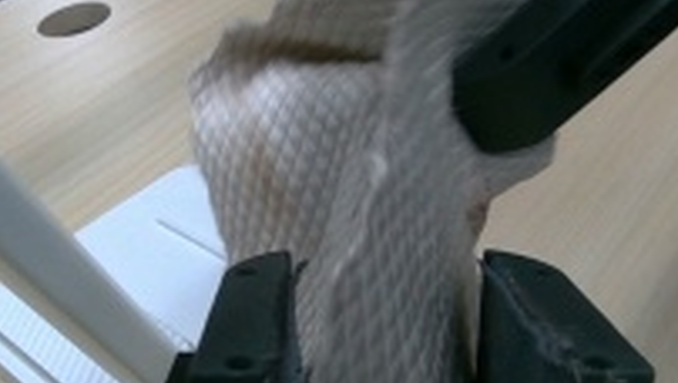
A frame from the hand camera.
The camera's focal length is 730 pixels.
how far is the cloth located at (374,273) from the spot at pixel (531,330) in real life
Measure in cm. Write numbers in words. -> two centimetres
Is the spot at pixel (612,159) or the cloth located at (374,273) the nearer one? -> the cloth located at (374,273)
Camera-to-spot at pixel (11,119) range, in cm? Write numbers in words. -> forty centimetres
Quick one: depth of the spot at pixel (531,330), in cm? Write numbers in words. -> eight centimetres
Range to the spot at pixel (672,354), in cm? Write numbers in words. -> twenty-three centimetres
